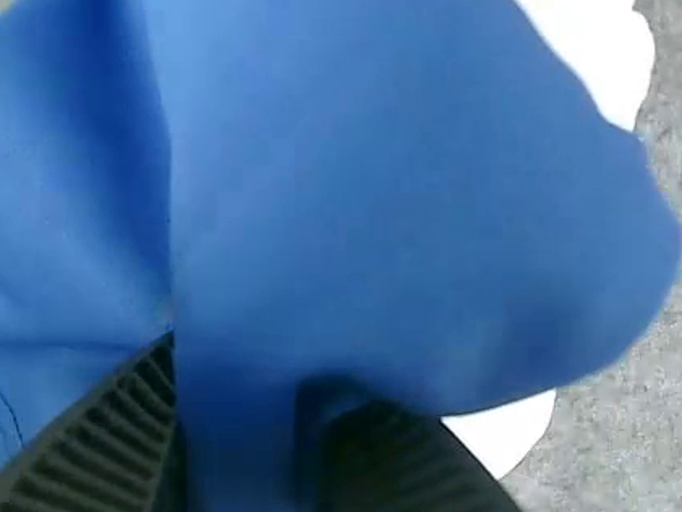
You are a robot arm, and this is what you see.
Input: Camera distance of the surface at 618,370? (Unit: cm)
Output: around 30.4 cm
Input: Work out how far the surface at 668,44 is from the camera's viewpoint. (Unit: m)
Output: around 0.276 m
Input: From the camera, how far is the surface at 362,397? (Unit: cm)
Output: around 11.0 cm
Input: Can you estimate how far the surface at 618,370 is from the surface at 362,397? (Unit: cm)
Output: around 22.4 cm
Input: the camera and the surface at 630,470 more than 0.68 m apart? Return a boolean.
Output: false
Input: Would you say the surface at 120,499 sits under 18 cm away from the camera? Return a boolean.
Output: true
